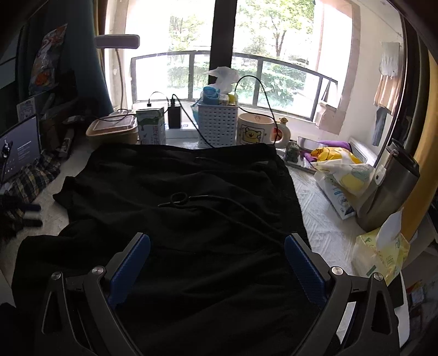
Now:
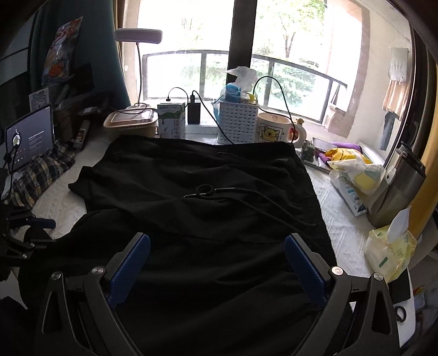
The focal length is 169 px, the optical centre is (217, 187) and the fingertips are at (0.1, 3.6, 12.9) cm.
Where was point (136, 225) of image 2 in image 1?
[108, 237]
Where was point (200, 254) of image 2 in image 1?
[169, 266]
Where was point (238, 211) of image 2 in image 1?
[211, 220]
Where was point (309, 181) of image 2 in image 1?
[291, 185]
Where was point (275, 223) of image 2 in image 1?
[248, 232]
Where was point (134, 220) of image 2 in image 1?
[107, 232]
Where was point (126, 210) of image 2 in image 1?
[101, 221]
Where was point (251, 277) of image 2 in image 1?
[220, 289]
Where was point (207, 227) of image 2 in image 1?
[178, 238]
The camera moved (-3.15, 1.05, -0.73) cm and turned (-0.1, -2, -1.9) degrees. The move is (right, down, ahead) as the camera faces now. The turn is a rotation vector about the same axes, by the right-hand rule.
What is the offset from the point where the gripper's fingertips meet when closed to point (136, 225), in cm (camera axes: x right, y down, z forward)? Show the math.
Same point in image 1: (108, 237)
Lens distortion: too large to triangulate
Estimated depth ~ 18.7 cm
Right of the camera ~ -10.0 cm
Down from the camera ~ 4.7 cm
From the fingertips = (right, down, depth) - fingertips = (-10.0, 4.7, 18.7) - (0.1, 3.6, 12.9) = (-10.1, 1.1, 5.8) cm
Would the fingertips close on that exact spot? no
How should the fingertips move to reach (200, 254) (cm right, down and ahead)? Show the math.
Same point in image 1: (169, 266)
Lens distortion: too large to triangulate
Estimated depth ~ 17.7 cm
Right of the camera ~ -1.9 cm
Down from the camera ~ 7.5 cm
From the fingertips = (right, down, depth) - fingertips = (-1.9, 7.5, 17.7) - (0.1, 3.6, 12.9) = (-2.0, 3.9, 4.8) cm
Would the fingertips close on that exact spot? no
